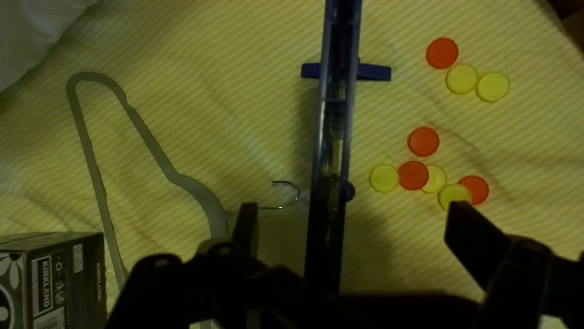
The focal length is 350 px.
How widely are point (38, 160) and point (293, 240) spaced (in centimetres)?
32.1

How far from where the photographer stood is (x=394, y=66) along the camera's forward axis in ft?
1.25

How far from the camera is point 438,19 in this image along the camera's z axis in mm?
378

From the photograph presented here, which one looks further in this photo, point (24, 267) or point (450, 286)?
point (450, 286)

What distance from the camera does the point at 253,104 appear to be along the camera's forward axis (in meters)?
0.39

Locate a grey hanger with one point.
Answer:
[90, 148]

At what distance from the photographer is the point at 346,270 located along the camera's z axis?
379 mm

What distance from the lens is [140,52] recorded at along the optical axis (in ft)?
1.33

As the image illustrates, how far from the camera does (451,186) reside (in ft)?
1.23

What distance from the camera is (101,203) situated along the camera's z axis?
41.5 cm

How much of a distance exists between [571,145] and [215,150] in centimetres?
37.7

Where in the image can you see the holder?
[337, 105]

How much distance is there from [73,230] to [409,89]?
42.5 centimetres

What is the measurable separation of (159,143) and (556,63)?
0.44 meters

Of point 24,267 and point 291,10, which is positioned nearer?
point 24,267

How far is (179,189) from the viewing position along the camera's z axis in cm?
40.2

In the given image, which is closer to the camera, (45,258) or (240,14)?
(45,258)

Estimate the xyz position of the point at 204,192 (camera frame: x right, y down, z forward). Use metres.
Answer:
(-0.100, 0.031, 0.398)

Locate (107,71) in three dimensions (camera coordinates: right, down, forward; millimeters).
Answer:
(-217, -109, 414)
